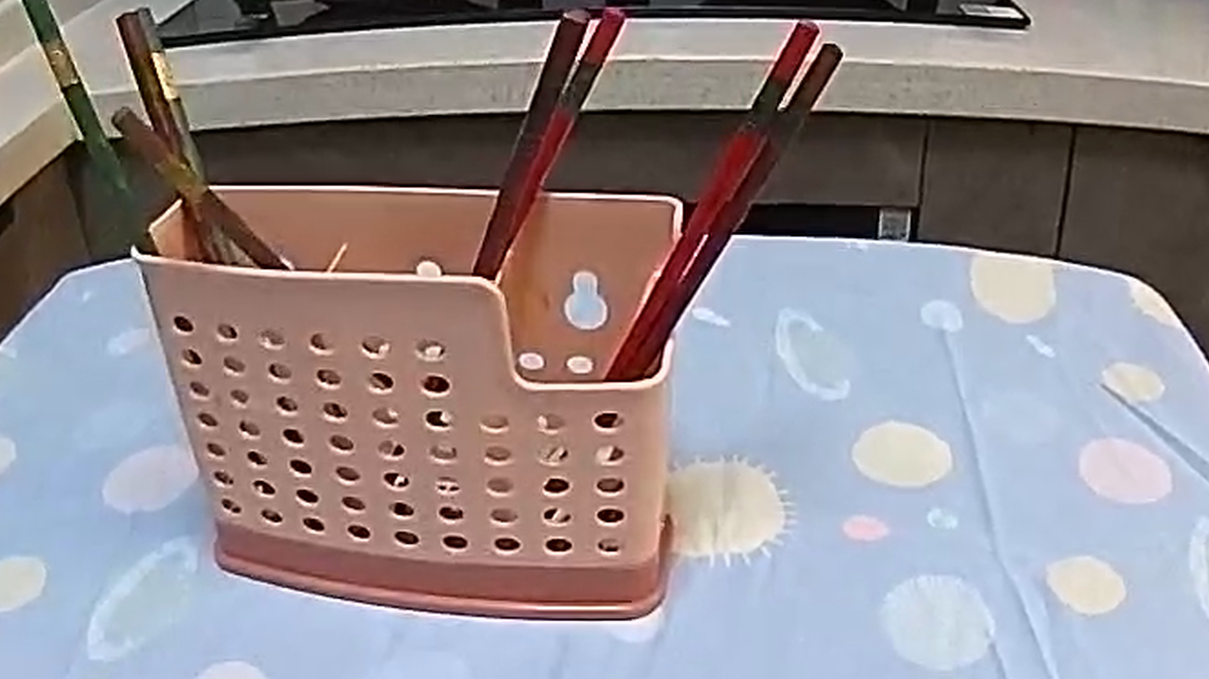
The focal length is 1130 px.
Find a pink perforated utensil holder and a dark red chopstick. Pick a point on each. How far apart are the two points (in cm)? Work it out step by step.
Pink perforated utensil holder: at (408, 430), depth: about 38.4 cm
Dark red chopstick: at (641, 357), depth: about 38.6 cm
Difference in the image plane: about 8.3 cm
Depth difference = 38.6 - 38.4 = 0.2 cm
Distance = sqrt(difference in the image plane^2 + depth difference^2) = sqrt(8.3^2 + 0.2^2) = 8.3 cm
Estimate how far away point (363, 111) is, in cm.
81.9
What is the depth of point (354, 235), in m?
0.415
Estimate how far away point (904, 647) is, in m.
0.396
